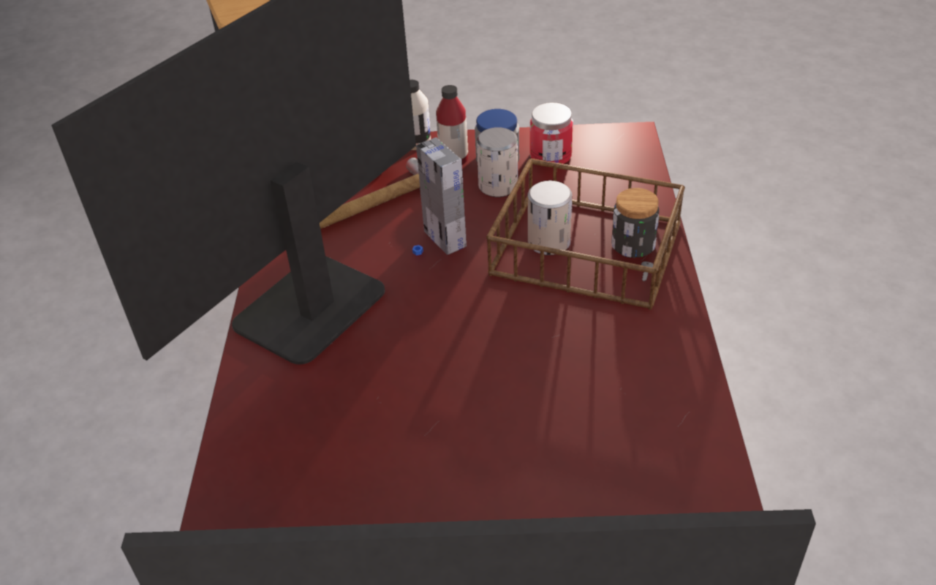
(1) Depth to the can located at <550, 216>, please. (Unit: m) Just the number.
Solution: 1.61
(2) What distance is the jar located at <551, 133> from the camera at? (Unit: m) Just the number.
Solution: 1.81
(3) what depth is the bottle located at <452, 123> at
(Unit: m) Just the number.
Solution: 1.81
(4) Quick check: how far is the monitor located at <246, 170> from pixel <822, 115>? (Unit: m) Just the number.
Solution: 2.34
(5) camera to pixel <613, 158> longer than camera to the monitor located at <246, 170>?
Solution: yes
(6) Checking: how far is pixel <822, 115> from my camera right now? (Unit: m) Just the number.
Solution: 3.13
